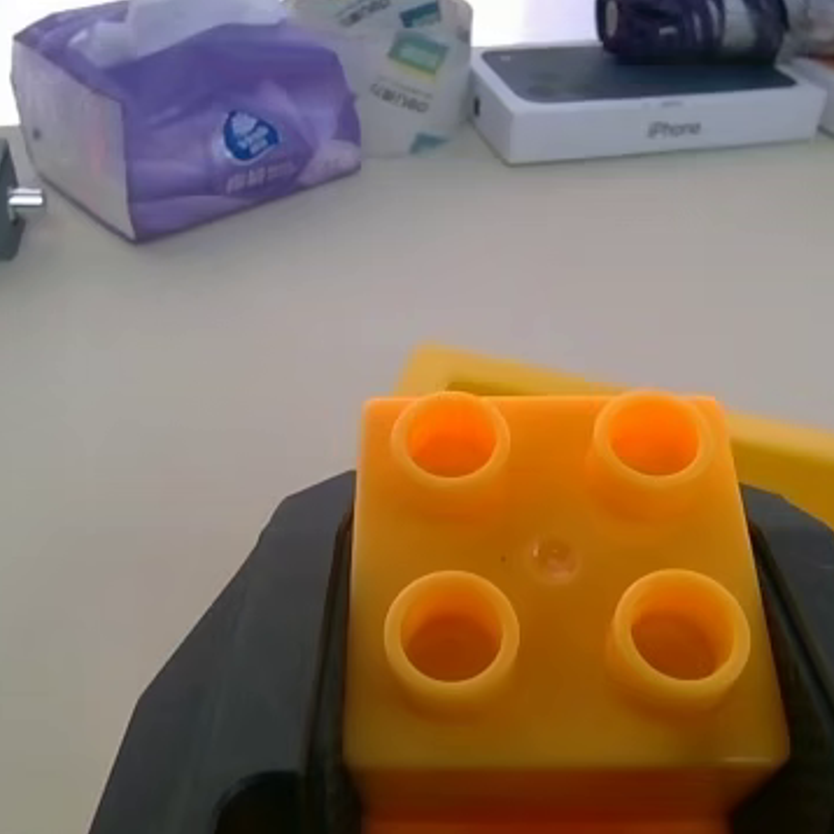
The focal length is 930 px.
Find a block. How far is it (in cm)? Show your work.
Pixel: (555, 609)
Endpoints: (350, 602), (758, 602)
Apparent span = 758 - 350 = 408 px
Physical span ≈ 3.2 cm
Distance from the camera = focal length · physical span / apparent span = 930 · 3.2 / 408 = 7.3 cm
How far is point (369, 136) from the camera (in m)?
0.437
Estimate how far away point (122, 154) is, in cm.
35.2
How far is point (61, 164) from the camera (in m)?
0.389
